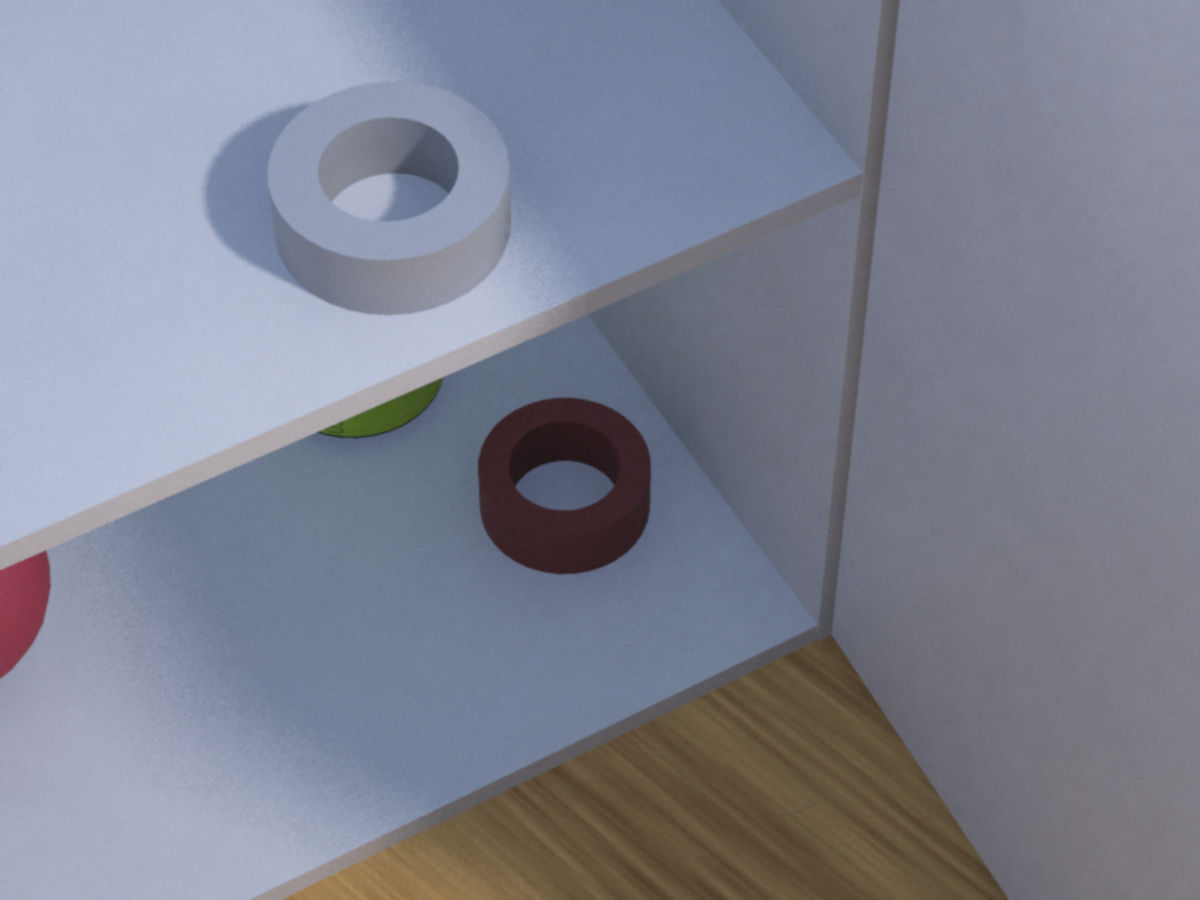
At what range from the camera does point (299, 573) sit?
2.936ft

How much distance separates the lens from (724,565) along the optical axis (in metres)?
0.897

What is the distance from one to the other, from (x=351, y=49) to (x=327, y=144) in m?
0.053

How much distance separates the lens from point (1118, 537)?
689mm

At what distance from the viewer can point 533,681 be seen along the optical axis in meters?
0.873

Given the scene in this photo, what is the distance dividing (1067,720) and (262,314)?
0.217m

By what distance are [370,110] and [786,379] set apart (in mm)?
161

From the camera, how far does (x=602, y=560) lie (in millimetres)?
894

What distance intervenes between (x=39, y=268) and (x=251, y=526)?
201 mm

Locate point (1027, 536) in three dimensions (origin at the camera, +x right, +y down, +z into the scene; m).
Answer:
(0.100, 0.020, 0.735)

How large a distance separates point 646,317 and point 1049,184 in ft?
0.868

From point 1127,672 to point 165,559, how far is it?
1.011ft

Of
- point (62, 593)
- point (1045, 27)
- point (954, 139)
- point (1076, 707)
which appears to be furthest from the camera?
point (62, 593)

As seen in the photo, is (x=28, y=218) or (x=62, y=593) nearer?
(x=28, y=218)

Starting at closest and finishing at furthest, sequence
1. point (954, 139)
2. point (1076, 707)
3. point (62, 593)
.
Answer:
1. point (954, 139)
2. point (1076, 707)
3. point (62, 593)

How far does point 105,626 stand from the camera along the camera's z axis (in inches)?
34.79

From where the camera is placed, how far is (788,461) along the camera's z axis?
0.853 meters

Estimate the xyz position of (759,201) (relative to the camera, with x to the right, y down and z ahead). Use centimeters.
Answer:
(3.7, -5.8, 72.9)

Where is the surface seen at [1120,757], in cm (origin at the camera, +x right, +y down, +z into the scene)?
(12.2, 7.2, 73.3)

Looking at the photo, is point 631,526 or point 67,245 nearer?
point 67,245

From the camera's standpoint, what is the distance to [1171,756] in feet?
2.318

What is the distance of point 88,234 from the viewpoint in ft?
2.371

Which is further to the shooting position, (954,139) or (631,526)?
(631,526)
